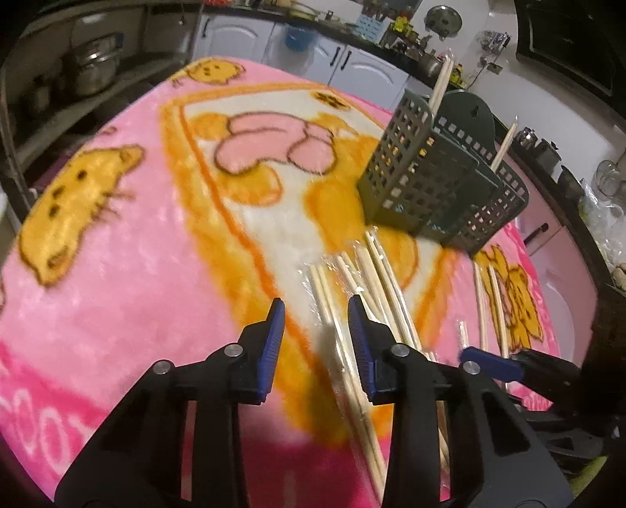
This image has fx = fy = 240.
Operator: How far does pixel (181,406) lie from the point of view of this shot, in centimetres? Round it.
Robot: 6 cm
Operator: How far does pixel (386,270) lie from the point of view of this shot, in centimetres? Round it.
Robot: 19 cm
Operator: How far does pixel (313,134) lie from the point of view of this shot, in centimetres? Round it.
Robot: 30 cm
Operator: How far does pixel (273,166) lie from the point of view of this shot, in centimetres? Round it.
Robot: 23 cm
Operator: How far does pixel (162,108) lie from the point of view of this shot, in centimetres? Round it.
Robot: 23 cm
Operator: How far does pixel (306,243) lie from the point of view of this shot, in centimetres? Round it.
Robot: 18 cm
